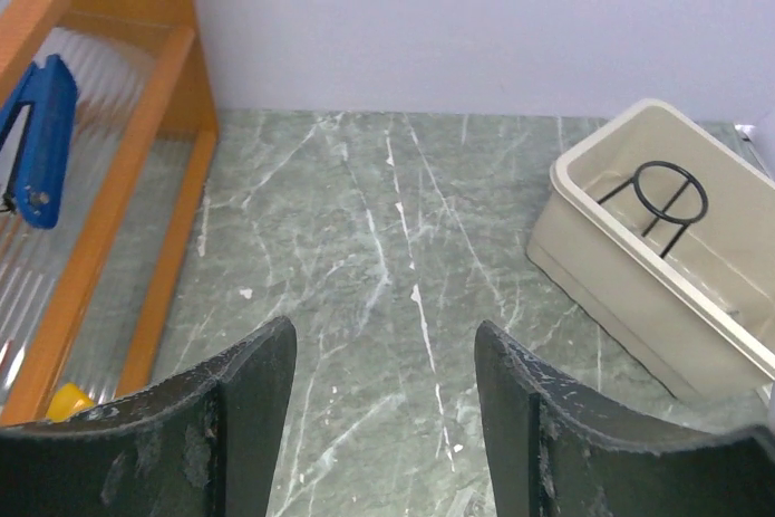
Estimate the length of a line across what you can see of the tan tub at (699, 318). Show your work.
Physical span ≈ 23.3 cm
Edge pixels: (626, 349), (758, 171)
Span in the image = √((758 - 626)² + (349 - 171)²) = 222 px
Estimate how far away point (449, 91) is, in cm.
65.3
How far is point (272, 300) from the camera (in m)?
0.494
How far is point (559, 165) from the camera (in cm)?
46.0
